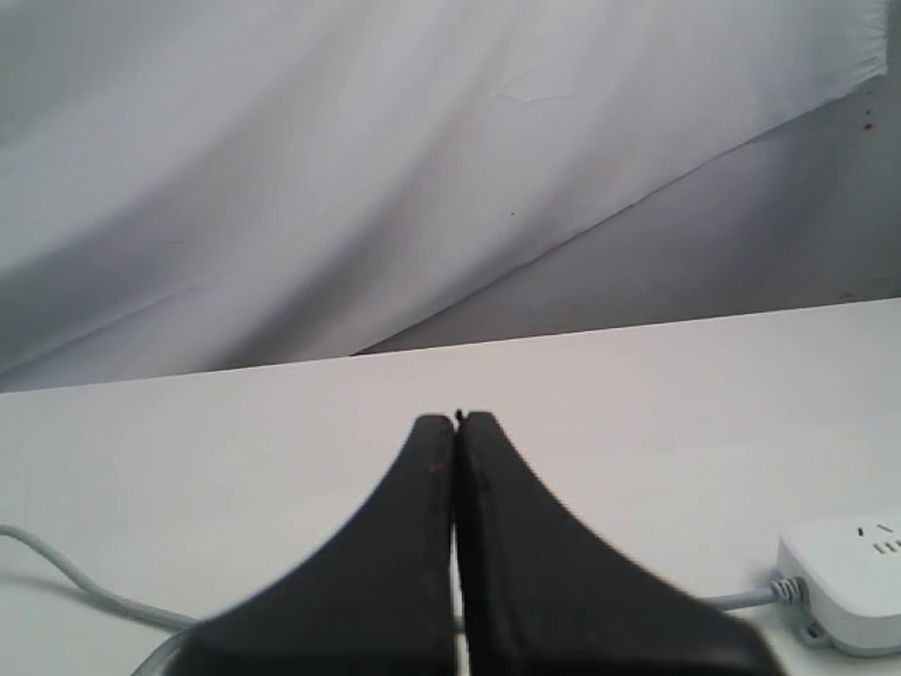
end effector approach offset of the power strip at (852, 580) ... 16.9 centimetres
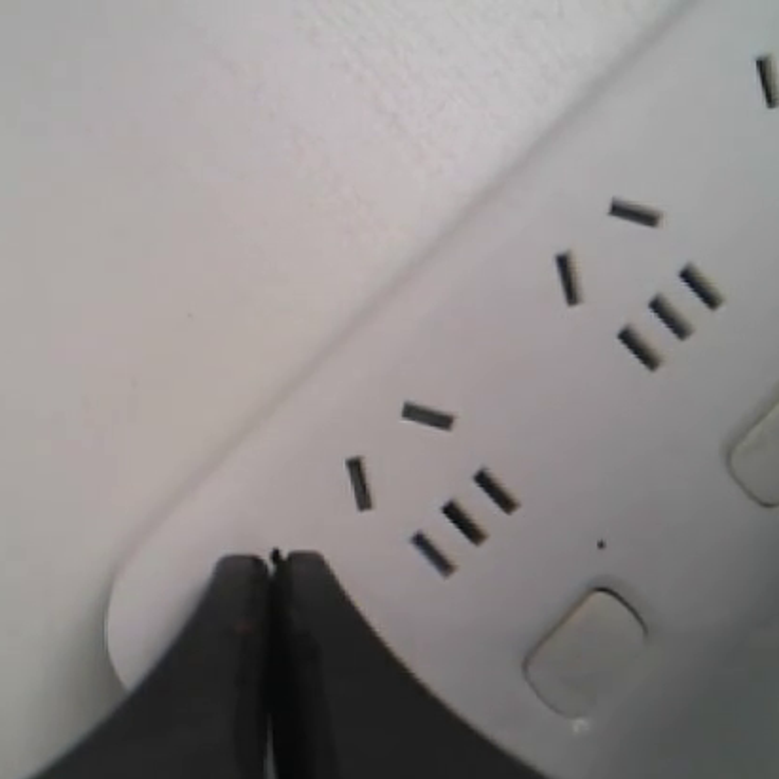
end effector approach offset of the power strip at (550, 380) ... 2.4 centimetres
